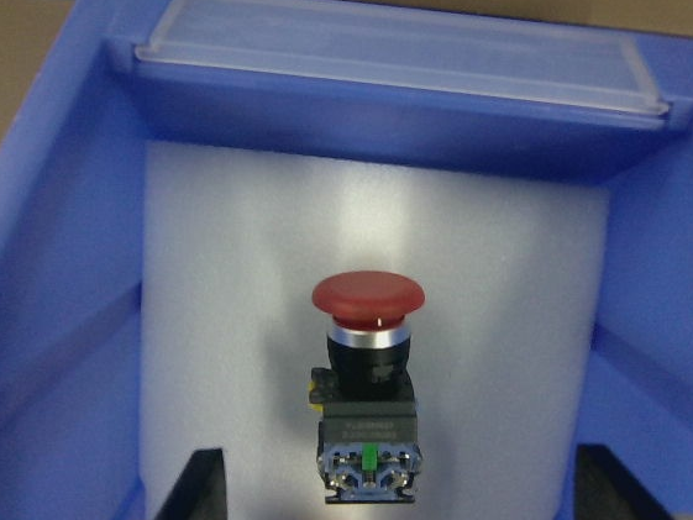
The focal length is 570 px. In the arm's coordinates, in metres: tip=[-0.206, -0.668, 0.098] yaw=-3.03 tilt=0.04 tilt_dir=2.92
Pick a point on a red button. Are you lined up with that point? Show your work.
Red button: at (369, 301)
Spot straight below the gripper: (387, 419)
Error right in the picture ≈ -0.005 m
Error up in the picture ≈ 0.039 m
Picture right, in the arm's axes = (cos(yaw), sin(yaw)) = (cos(-3.03), sin(-3.03)) = (-0.994, -0.111)
Picture up, in the arm's axes = (-sin(yaw), cos(yaw)) = (0.111, -0.994)
Move = error right * picture right + error up * picture up = -0.005 * (-0.994, -0.111) + 0.039 * (0.111, -0.994) = (0.009, -0.038) m
Goal = tip + move = (-0.206, -0.668) + (0.009, -0.038) = (-0.197, -0.706) m
Length of the move = sqrt(0.009^2 + (-0.038)^2) = 0.039 m
Lined up (within 0.02 m)? 0.039 >= 0.02, so no
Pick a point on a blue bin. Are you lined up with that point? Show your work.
Blue bin: at (48, 237)
Spot straight below the gripper: (387, 419)
Error right in the picture ≈ -0.089 m
Error up in the picture ≈ 0.065 m
Picture right, in the arm's axes = (cos(yaw), sin(yaw)) = (cos(-3.03), sin(-3.03)) = (-0.994, -0.111)
Picture up, in the arm's axes = (-sin(yaw), cos(yaw)) = (0.111, -0.994)
Move = error right * picture right + error up * picture up = -0.089 * (-0.994, -0.111) + 0.065 * (0.111, -0.994) = (0.096, -0.055) m
Goal = tip + move = (-0.206, -0.668) + (0.096, -0.055) = (-0.110, -0.723) m
Length of the move = sqrt(0.096^2 + (-0.055)^2) = 0.111 m
Lined up (within 0.02 m)? 0.111 >= 0.02, so no
